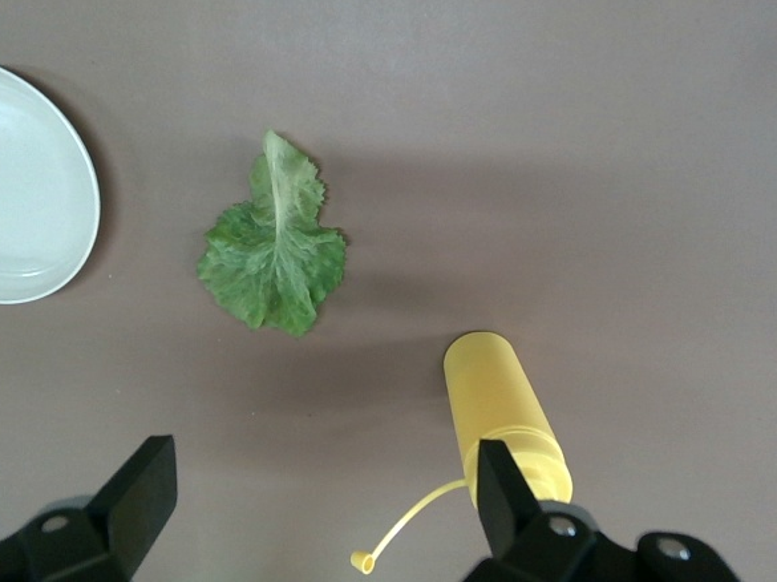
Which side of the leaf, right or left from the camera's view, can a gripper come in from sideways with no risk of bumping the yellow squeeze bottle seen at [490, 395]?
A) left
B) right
A) left
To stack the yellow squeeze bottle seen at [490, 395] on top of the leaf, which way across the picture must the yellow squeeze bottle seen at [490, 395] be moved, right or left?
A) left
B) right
A) left
